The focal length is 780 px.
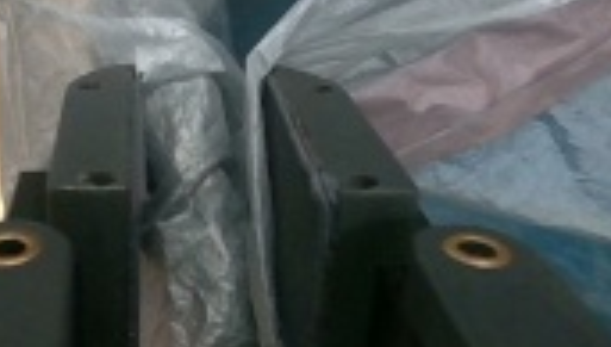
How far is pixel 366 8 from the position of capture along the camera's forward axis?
13.6 cm

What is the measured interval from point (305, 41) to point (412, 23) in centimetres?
1.9

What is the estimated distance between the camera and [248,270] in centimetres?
10.3

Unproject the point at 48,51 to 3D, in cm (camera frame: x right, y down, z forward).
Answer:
(-4.3, -2.0, 12.3)

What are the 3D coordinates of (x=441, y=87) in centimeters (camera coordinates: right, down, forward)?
(2.3, -1.5, 14.4)

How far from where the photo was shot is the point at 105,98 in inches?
3.77

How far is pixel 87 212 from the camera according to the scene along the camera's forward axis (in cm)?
7.9

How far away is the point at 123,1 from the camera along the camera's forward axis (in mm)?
117

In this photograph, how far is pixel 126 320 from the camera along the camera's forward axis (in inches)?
3.26

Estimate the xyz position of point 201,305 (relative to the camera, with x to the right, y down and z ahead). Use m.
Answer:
(-0.013, 0.017, 0.099)

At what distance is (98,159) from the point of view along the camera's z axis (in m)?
0.084

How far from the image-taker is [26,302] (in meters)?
0.066

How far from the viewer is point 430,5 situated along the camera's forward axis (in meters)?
0.138
